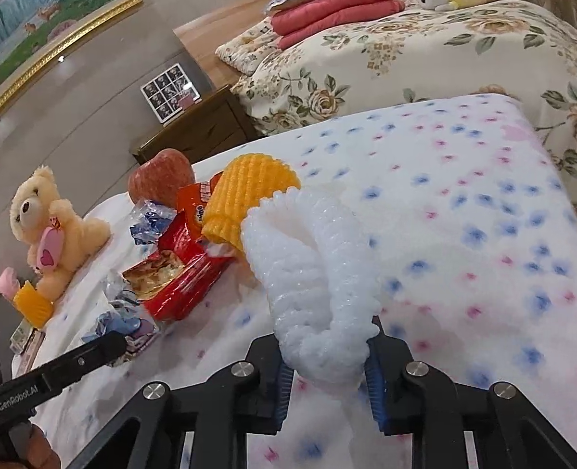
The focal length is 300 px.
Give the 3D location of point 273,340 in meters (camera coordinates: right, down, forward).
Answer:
(-0.006, 0.036, 0.096)

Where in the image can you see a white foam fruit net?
(314,271)

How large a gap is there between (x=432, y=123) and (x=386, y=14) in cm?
108.7

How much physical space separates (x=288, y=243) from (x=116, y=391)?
0.208 meters

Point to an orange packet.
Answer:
[191,206]

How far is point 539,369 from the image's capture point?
0.265 feet

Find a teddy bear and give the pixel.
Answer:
[49,228]

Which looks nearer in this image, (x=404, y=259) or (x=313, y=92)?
(x=404, y=259)

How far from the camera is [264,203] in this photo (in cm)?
14.6

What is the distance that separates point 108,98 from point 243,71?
0.757 metres

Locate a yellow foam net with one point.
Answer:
(248, 200)

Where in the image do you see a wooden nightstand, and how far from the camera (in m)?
[194, 128], 1.254 m

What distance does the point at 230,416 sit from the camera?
0.197 feet

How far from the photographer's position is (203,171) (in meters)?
0.430

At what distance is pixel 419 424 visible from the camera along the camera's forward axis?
0.057 metres

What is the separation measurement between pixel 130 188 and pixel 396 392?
0.371m

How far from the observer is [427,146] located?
22.3 centimetres

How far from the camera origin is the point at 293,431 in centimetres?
11.8

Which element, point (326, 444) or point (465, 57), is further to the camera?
point (465, 57)

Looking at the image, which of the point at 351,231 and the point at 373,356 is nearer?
the point at 373,356

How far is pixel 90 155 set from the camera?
50.64 inches

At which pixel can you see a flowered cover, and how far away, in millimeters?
(440, 46), 587 millimeters

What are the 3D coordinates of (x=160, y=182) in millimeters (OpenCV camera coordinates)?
(-154, -62, 329)
